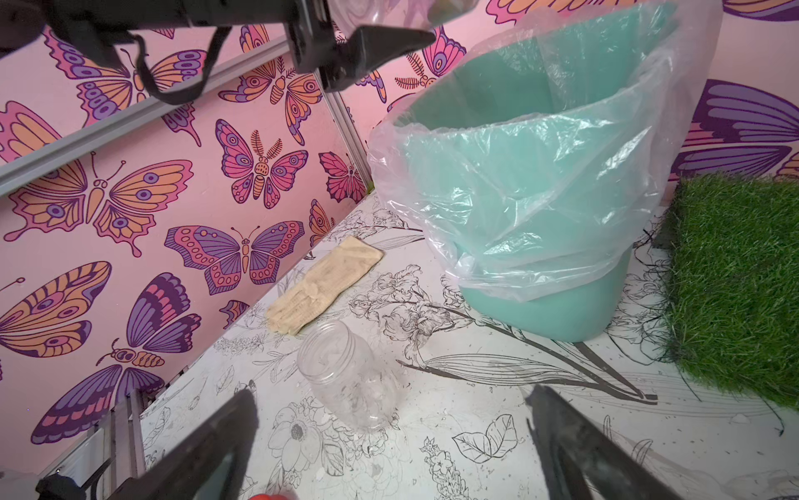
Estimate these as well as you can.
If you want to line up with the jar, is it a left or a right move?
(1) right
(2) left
(2)
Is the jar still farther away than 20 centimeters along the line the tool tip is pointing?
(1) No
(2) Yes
(1)
